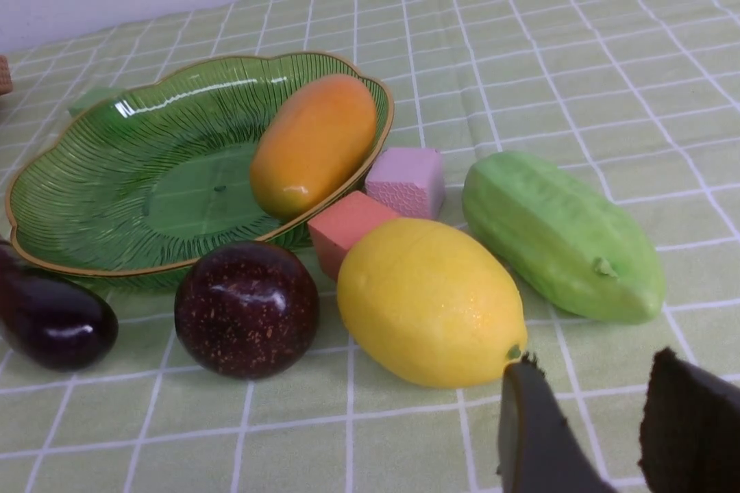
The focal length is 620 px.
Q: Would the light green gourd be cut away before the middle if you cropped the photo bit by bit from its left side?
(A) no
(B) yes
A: A
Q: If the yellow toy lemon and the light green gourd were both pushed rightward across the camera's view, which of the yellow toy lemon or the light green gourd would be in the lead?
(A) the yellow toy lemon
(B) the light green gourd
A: B
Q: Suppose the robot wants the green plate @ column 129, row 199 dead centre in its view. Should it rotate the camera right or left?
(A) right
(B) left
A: B
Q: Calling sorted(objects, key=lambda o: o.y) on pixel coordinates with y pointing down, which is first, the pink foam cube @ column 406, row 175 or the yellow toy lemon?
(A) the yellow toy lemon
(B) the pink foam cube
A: B
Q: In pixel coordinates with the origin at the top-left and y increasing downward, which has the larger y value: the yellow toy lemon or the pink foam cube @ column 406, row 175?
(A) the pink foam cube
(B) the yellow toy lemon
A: B
